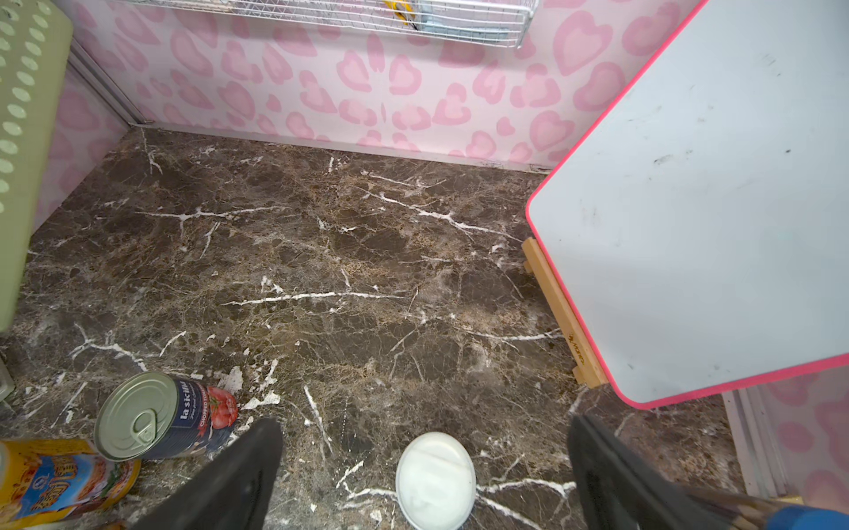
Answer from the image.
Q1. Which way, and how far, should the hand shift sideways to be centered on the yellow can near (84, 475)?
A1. 342 millimetres to the left

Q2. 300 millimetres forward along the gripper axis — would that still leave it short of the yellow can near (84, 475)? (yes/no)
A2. no

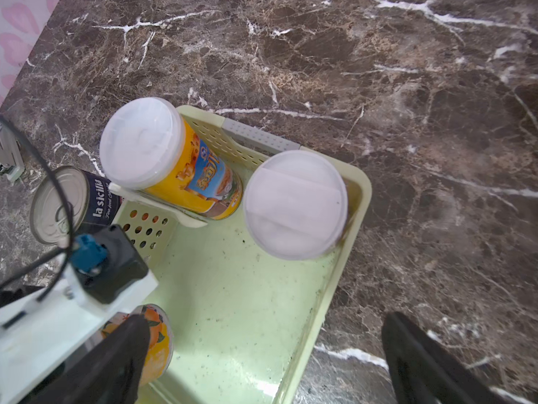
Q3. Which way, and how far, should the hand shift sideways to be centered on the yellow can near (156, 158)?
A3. 73 millimetres to the left

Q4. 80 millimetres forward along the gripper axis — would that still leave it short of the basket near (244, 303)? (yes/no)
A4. yes

